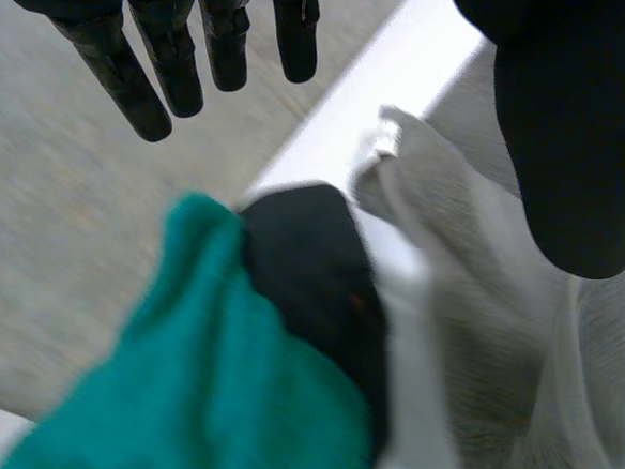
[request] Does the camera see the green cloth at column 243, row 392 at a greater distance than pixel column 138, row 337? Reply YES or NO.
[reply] NO
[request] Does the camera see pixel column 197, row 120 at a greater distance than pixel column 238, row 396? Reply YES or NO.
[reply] YES
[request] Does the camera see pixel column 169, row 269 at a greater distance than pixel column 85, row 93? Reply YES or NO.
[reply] NO
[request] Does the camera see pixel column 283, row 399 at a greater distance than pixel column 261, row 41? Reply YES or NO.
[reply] NO
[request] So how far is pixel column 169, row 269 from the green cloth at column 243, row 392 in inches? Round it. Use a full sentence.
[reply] A string stretched from pixel column 169, row 269 to the green cloth at column 243, row 392 would measure 4 in.
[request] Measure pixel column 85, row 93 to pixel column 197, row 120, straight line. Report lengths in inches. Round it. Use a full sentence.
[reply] The straight-line distance between pixel column 85, row 93 and pixel column 197, row 120 is 5 in.
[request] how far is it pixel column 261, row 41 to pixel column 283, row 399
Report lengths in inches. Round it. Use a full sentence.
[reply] The estimated distance from pixel column 283, row 399 to pixel column 261, row 41 is 21 in.
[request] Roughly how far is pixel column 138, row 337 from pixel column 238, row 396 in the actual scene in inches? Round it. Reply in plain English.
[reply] Straight-line distance, pixel column 138, row 337 to pixel column 238, row 396: 3 in.
